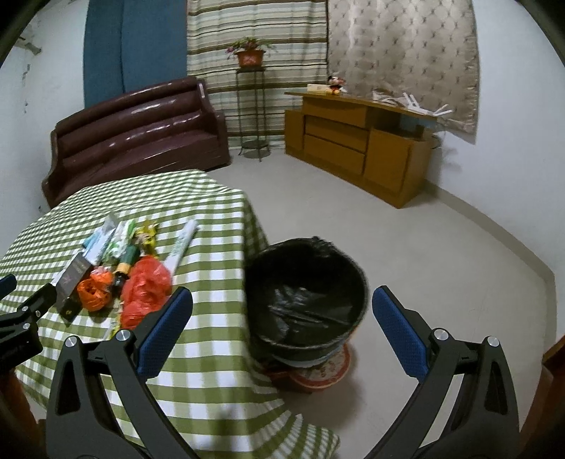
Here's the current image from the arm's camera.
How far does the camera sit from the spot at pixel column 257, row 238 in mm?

439

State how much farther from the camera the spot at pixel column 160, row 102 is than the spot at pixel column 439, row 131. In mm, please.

502

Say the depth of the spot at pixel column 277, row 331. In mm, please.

364

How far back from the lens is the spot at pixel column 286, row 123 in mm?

2017

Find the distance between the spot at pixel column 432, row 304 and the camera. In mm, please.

787

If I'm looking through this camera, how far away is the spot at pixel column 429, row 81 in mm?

1110

